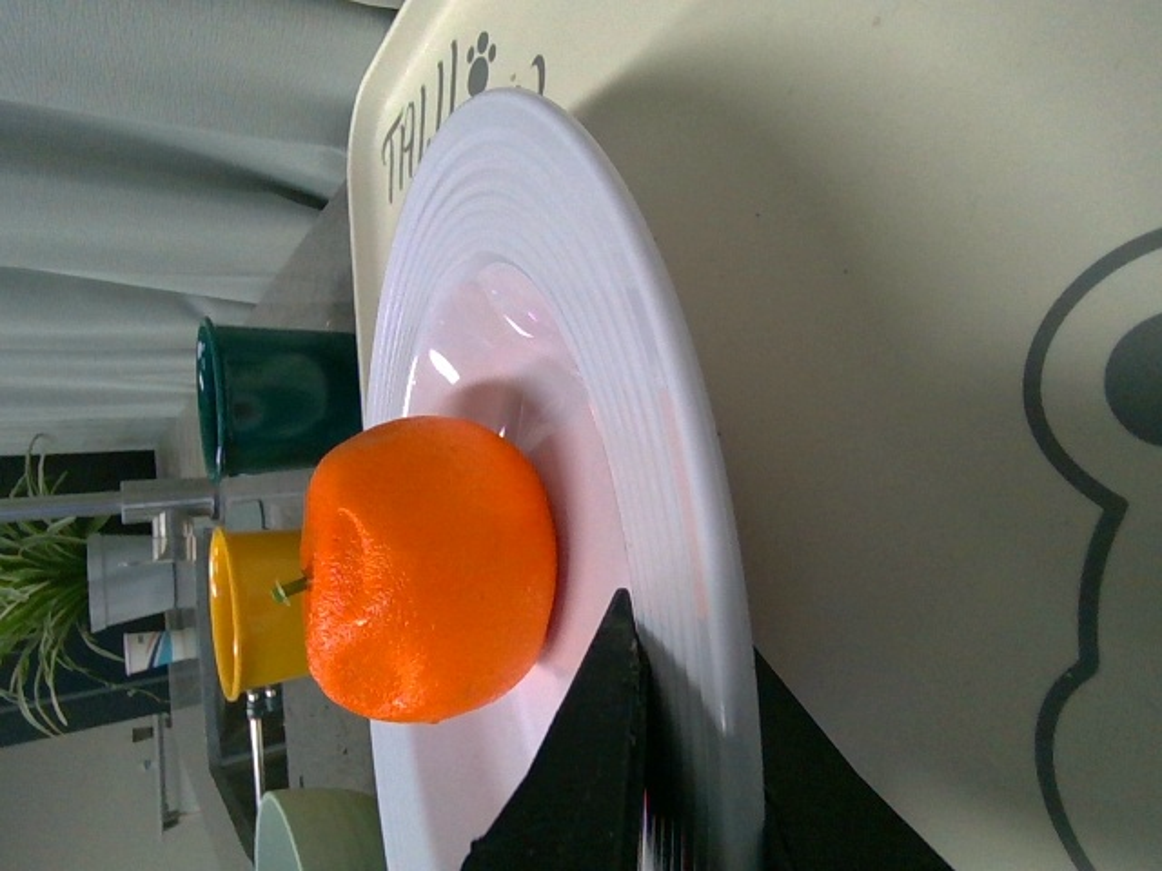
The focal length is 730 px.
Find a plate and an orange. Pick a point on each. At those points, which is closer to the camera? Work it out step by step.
Plate: pixel (672, 456), depth ≈ 7.1 cm
Orange: pixel (427, 561), depth ≈ 14.7 cm
Compare the depths: 7.1 < 14.7
Answer: plate
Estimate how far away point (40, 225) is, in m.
0.396
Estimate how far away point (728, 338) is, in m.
0.141
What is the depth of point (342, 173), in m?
0.384
